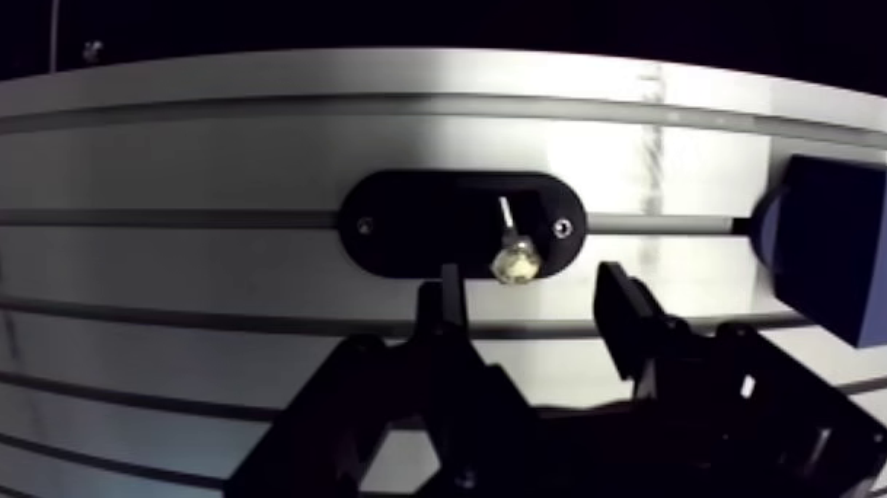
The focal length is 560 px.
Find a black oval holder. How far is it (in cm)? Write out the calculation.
Pixel: (460, 222)
Edges: (334, 224), (586, 224)
Span in the image = 586 - 334 = 252 px
Real span ≈ 10.5 cm
Depth = focal length · real span / span in the image = 560 · 10.5 / 252 = 23.3 cm
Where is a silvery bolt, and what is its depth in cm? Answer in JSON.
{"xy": [514, 252], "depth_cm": 18.8}
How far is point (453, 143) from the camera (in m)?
0.233
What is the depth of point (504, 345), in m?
0.251
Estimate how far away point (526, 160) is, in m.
0.234
